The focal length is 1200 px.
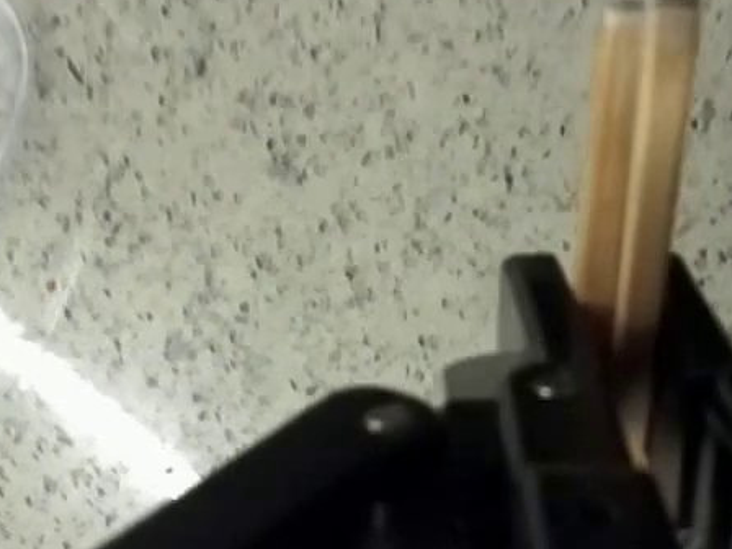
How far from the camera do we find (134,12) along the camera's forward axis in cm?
31.9

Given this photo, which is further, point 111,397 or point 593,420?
point 111,397

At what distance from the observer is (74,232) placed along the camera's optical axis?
0.329 meters

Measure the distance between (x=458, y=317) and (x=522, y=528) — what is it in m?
0.218

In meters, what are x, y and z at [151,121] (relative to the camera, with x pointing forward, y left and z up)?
(0.322, 0.058, 0.041)

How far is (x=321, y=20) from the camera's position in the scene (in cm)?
31.3

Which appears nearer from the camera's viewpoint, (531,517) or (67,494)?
(531,517)

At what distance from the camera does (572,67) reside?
305 millimetres

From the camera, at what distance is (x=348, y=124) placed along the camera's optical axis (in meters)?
0.315

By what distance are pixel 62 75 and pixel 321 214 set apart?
3.14 inches

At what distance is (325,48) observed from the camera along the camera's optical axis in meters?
0.313

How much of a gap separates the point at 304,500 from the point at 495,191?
21.0 cm

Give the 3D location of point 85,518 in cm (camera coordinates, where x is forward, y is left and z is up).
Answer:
(33.8, 7.8, -6.8)

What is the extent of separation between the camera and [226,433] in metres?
0.329

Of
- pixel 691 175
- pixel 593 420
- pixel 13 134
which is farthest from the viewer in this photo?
pixel 13 134

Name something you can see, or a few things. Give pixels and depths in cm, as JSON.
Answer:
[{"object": "chopsticks", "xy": [639, 160], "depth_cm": 14.5}]

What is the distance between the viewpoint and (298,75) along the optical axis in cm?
31.5

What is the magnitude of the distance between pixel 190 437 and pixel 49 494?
4.4 centimetres
